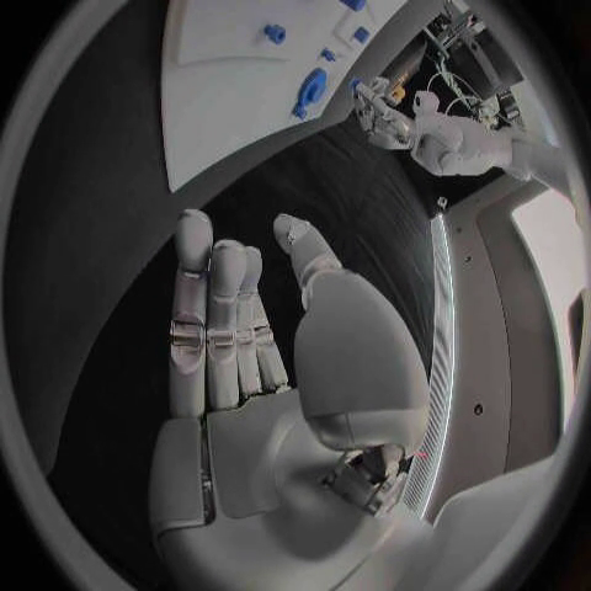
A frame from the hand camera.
What's the z-distance of the point at x=179, y=185 from the camera?
[A] 14.3 cm [B] 46.3 cm [C] 25.7 cm [D] 83.2 cm
=> A
What's the z-distance of the point at x=207, y=140 from the camera?
[A] 8.5 cm [B] 5.4 cm [C] 13.4 cm [D] 21.2 cm
=> C
What's the z-distance of the point at x=355, y=246 from the camera?
[A] 96.5 cm [B] 49.7 cm
=> A
